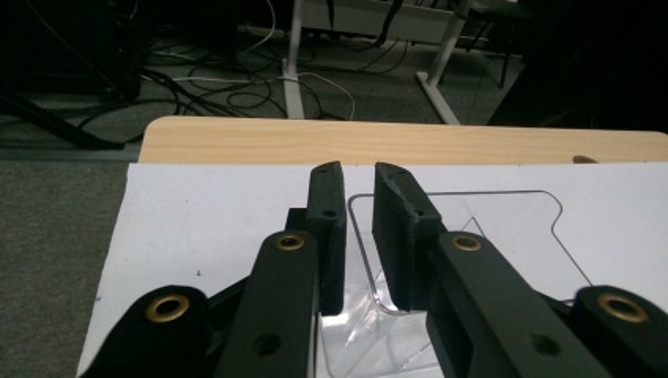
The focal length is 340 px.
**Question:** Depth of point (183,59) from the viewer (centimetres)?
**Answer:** 161.0 cm

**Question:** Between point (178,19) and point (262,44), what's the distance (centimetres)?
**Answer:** 49.4 cm

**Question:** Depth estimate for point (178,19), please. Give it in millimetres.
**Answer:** 1428 mm

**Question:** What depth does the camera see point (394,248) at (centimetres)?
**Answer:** 9.2 cm

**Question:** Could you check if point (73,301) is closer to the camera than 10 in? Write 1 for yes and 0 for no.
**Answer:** 0

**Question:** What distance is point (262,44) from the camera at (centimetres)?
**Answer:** 184.0 cm

